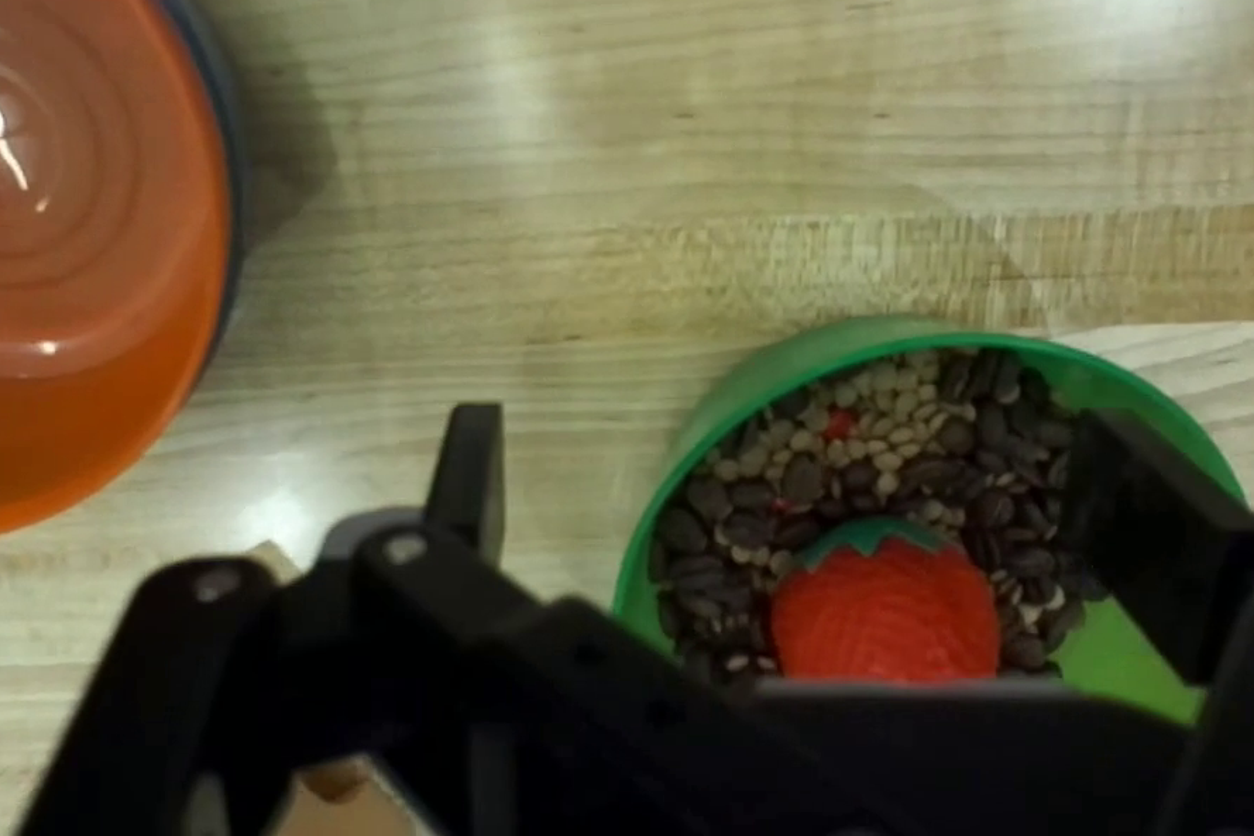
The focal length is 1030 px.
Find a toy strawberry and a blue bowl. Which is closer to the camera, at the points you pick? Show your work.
Toy strawberry: pixel (882, 601), depth ≈ 19.4 cm
Blue bowl: pixel (205, 48), depth ≈ 15.9 cm
Compare the depths: 15.9 < 19.4
Closer to the camera: blue bowl
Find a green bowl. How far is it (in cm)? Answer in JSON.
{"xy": [1108, 657], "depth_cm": 21.8}
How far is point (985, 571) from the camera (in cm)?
22.2
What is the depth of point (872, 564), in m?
0.200
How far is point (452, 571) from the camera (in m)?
0.109
